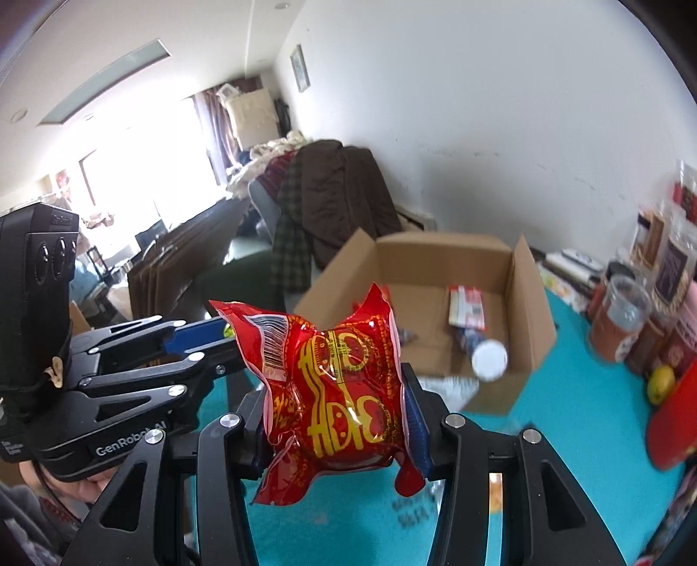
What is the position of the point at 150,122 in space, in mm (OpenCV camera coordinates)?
(-2376, -2160, 2117)

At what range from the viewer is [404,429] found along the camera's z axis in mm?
90

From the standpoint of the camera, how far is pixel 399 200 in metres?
1.085

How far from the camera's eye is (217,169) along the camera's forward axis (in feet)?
9.201

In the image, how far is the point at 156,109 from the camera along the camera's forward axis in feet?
6.660

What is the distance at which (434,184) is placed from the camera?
0.815 m

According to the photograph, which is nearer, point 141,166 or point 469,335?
point 469,335

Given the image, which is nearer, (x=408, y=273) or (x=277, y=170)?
(x=408, y=273)

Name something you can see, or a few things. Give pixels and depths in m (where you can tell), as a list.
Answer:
- turquoise table cover (566,392)
- box (440,279): 0.433 m
- blue-and-white tube (484,353): 0.203 m
- red snack packet (331,388): 0.095 m

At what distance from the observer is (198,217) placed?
3.374 ft

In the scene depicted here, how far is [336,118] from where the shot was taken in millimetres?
1315

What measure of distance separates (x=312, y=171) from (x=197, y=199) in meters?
3.060

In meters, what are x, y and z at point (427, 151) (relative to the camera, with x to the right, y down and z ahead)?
(0.278, -0.484, 0.764)

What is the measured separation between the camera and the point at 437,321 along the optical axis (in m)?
0.382

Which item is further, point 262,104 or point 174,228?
point 262,104

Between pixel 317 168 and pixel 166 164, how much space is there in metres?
3.093

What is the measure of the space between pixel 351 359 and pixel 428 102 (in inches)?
33.71

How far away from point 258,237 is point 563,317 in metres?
1.656
